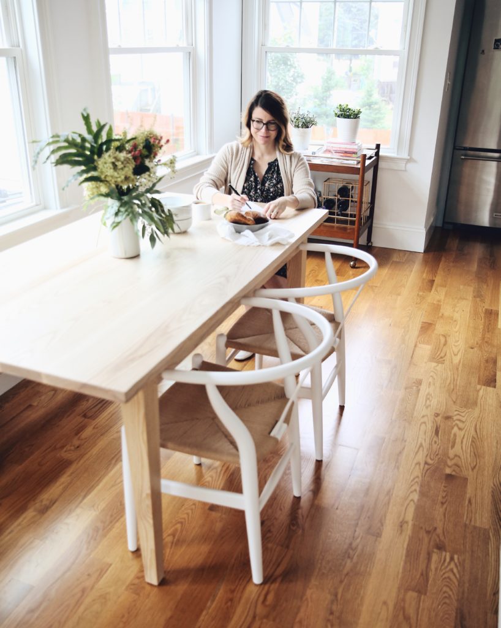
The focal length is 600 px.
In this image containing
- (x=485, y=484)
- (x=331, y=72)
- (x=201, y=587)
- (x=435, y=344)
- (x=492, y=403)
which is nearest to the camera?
(x=201, y=587)

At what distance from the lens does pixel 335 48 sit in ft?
14.3

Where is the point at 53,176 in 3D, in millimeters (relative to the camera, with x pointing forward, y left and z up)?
(2773, 910, 633)

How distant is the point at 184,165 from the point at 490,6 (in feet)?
8.57

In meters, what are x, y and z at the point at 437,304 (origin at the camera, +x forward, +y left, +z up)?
(3.67, -1.14, 0.06)

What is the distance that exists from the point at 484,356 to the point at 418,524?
1355 mm

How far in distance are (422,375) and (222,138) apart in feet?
8.13

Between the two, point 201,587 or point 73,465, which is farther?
point 73,465

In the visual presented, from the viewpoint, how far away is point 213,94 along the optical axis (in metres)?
4.18

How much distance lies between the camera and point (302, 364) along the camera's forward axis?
1.45m

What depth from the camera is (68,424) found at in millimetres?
2430

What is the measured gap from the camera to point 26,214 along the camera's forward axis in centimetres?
276

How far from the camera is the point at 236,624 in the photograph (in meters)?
1.61

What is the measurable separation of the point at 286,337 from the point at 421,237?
2763 mm

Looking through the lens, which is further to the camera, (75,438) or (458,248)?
(458,248)

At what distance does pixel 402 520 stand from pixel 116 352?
45.5 inches

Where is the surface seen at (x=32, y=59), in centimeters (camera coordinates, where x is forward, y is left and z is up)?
(257, 93, 109)

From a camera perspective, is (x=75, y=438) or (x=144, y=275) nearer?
(x=144, y=275)

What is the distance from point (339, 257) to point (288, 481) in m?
2.56

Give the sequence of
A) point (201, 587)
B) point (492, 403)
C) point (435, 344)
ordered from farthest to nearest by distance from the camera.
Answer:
point (435, 344) → point (492, 403) → point (201, 587)

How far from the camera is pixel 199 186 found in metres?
2.86

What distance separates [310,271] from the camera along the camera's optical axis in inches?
162

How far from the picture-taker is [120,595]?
168 centimetres
